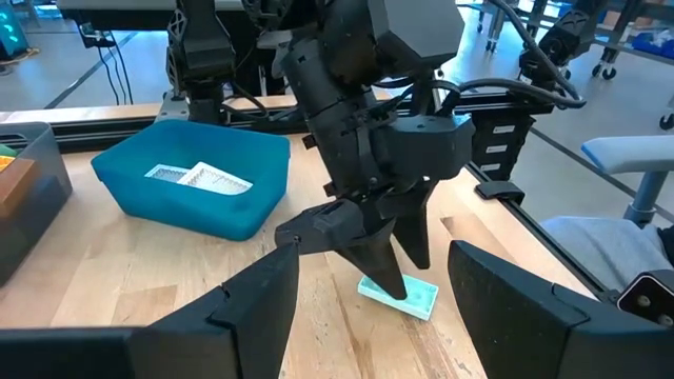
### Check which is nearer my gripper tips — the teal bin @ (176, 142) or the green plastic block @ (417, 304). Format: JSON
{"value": "green plastic block"}

